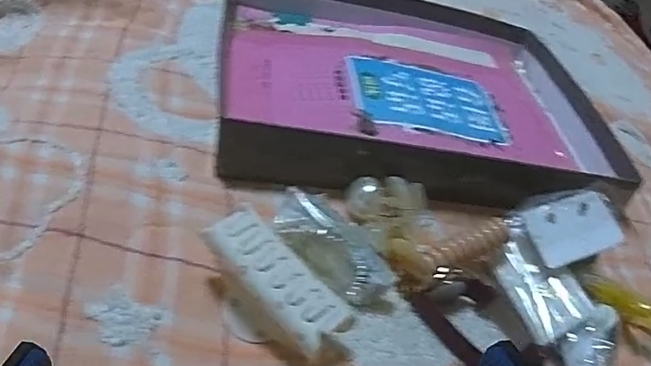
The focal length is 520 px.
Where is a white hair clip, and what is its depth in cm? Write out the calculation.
Pixel: (282, 282)
Edge pixels: (250, 310), (301, 259)
Apparent size = √((301 - 250)² + (310 - 259)²) = 72 px
True size ≈ 3.1 cm
Distance from the camera = focal length · true size / apparent size = 520 · 3.1 / 72 = 22.4 cm
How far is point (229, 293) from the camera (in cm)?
24.5
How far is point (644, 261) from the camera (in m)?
0.31
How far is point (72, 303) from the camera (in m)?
0.23
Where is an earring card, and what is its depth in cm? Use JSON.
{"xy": [572, 223], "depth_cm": 26.8}
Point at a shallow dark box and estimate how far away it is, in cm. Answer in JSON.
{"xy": [400, 169], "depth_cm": 28.8}
